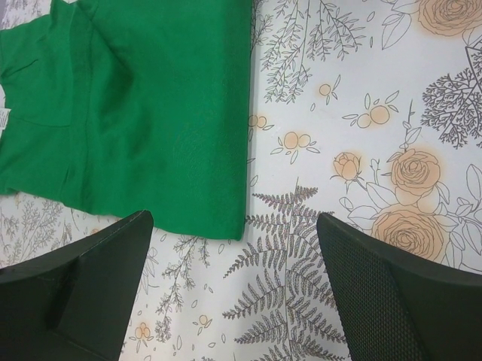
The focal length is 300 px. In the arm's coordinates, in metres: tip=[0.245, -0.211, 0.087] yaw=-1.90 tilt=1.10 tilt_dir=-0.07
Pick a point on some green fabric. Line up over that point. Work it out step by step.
Green fabric: pixel (128, 90)
Going straight down, the gripper lands at: (279, 222)
Gap right in the picture ~ -0.145 m
Gap up in the picture ~ 0.127 m
Picture right, in the arm's axes = (cos(yaw), sin(yaw)) = (cos(-1.90), sin(-1.90)) = (-0.323, -0.946)
Picture up, in the arm's axes = (-sin(yaw), cos(yaw)) = (0.946, -0.323)
Move = gap right * picture right + gap up * picture up = -0.145 * (-0.323, -0.946) + 0.127 * (0.946, -0.323) = (0.167, 0.096) m
Target = tip + move = (0.245, -0.211) + (0.167, 0.096) = (0.412, -0.115) m
Length of the move = sqrt(0.167**2 + 0.096**2) = 0.193 m
Lined up before moving (within 0.02 m)? 0.193 >= 0.02, so no
